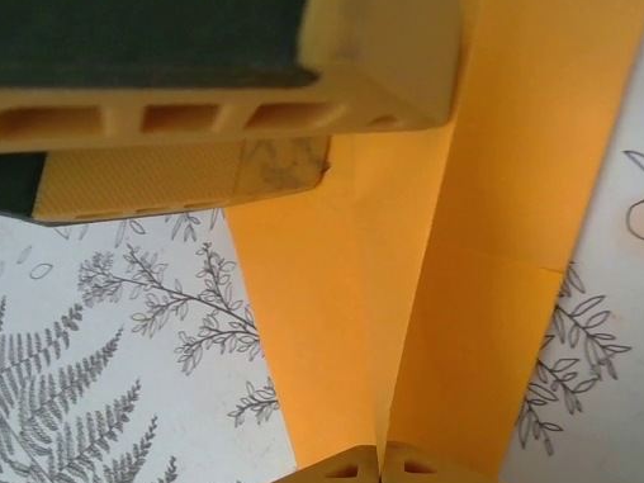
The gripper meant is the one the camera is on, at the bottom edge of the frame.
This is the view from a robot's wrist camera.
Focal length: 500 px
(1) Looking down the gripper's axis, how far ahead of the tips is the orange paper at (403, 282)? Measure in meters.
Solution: 0.025 m
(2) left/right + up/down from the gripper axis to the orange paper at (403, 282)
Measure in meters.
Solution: right: 0.005 m, then up: 0.027 m
